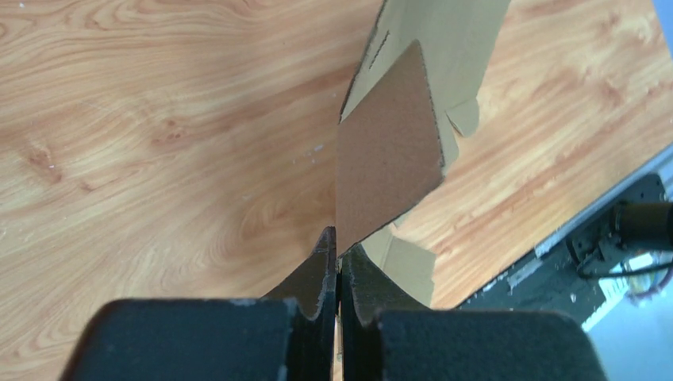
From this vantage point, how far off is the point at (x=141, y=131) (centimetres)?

Approximately 27.0 centimetres.

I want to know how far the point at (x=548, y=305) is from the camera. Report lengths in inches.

Approximately 15.7 inches.

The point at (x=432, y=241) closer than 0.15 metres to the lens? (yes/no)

No.

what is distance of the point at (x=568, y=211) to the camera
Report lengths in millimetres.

Approximately 428 millimetres.

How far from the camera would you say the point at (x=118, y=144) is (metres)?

Approximately 0.264 metres.

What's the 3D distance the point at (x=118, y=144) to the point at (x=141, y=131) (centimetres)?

Approximately 2.0 centimetres.

